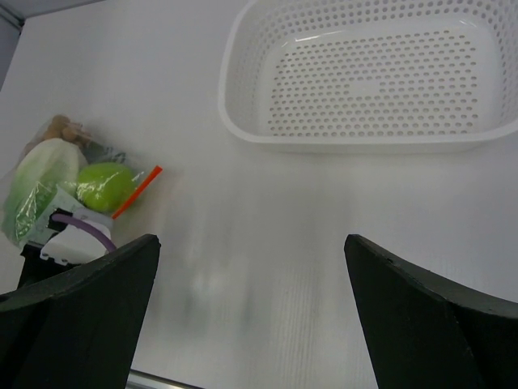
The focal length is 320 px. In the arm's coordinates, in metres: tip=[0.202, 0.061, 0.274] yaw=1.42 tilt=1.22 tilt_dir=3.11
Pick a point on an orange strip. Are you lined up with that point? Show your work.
Orange strip: pixel (157, 170)
Going straight down, the gripper lands at: (323, 280)
Error right in the picture ~ -0.233 m
Error up in the picture ~ 0.164 m
Picture right, in the arm's axes = (cos(yaw), sin(yaw)) = (cos(1.42), sin(1.42)) = (0.150, 0.989)
Picture up, in the arm's axes = (-sin(yaw), cos(yaw)) = (-0.989, 0.150)
Move = error right * picture right + error up * picture up = -0.233 * (0.150, 0.989) + 0.164 * (-0.989, 0.150) = (-0.197, -0.206) m
New position = tip + move = (0.202, 0.061) + (-0.197, -0.206) = (0.005, -0.145) m
Distance to move = sqrt((-0.197)**2 + (-0.206)**2) = 0.285 m
Lined up (within 0.02 m)? 0.285 >= 0.02, so no
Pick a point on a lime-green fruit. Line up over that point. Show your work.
Lime-green fruit: pixel (107, 184)
Going straight down, the gripper lands at: (323, 280)
Error right in the picture ~ -0.292 m
Error up in the picture ~ 0.136 m
Picture right, in the arm's axes = (cos(yaw), sin(yaw)) = (cos(1.42), sin(1.42)) = (0.150, 0.989)
Picture up, in the arm's axes = (-sin(yaw), cos(yaw)) = (-0.989, 0.150)
Move = error right * picture right + error up * picture up = -0.292 * (0.150, 0.989) + 0.136 * (-0.989, 0.150) = (-0.178, -0.268) m
New position = tip + move = (0.202, 0.061) + (-0.178, -0.268) = (0.024, -0.207) m
Distance to move = sqrt((-0.178)**2 + (-0.268)**2) = 0.322 m
Lined up before the move (within 0.02 m)? 0.322 >= 0.02, so no
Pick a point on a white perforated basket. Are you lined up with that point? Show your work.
White perforated basket: pixel (398, 76)
Going straight down, the gripper lands at: (323, 280)
Error right in the picture ~ 0.121 m
Error up in the picture ~ 0.265 m
Picture right, in the arm's axes = (cos(yaw), sin(yaw)) = (cos(1.42), sin(1.42)) = (0.150, 0.989)
Picture up, in the arm's axes = (-sin(yaw), cos(yaw)) = (-0.989, 0.150)
Move = error right * picture right + error up * picture up = 0.121 * (0.150, 0.989) + 0.265 * (-0.989, 0.150) = (-0.244, 0.159) m
New position = tip + move = (0.202, 0.061) + (-0.244, 0.159) = (-0.042, 0.220) m
Distance to move = sqrt((-0.244)**2 + 0.159**2) = 0.291 m
Lined up (within 0.02 m)? 0.291 >= 0.02, so no
